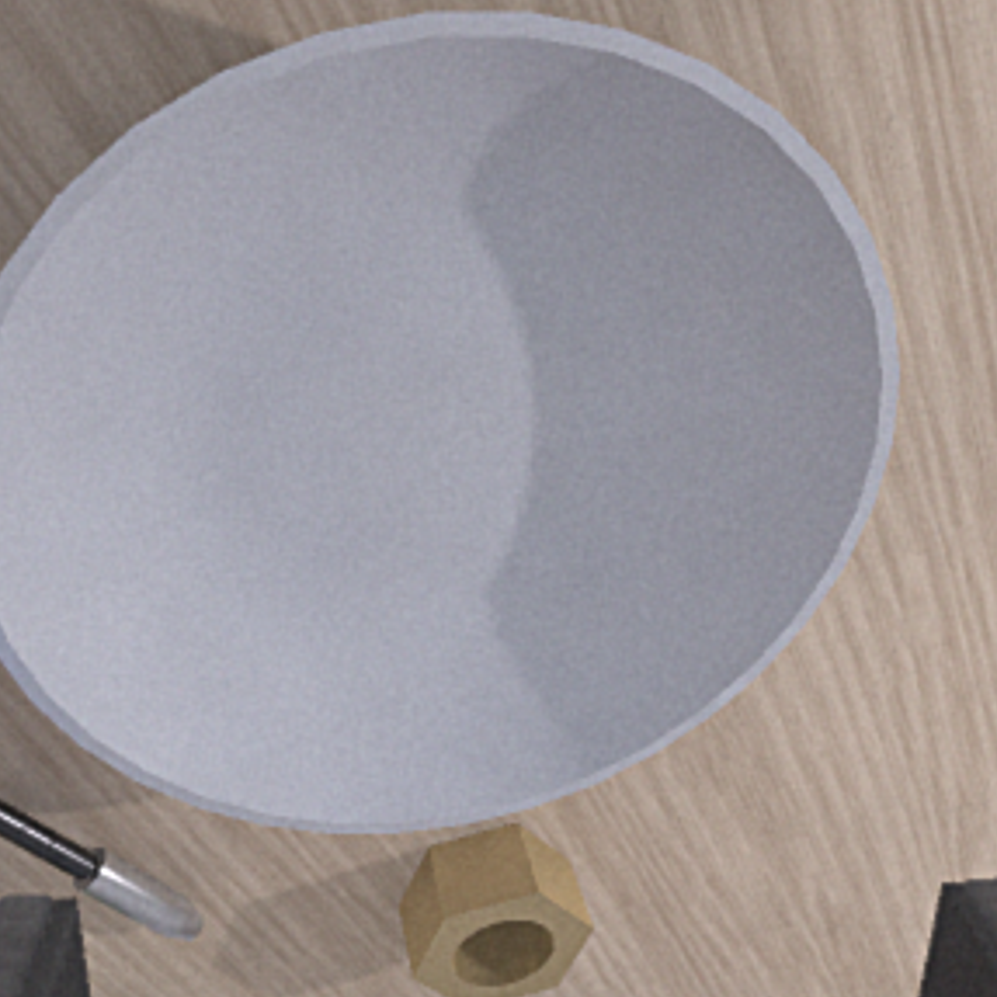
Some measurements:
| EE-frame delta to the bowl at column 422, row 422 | 4 mm to the left, 9 mm up and 119 mm forward |
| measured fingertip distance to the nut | 171 mm |
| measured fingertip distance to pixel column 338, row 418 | 118 mm |
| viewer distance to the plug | 255 mm |
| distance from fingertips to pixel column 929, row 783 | 238 mm |
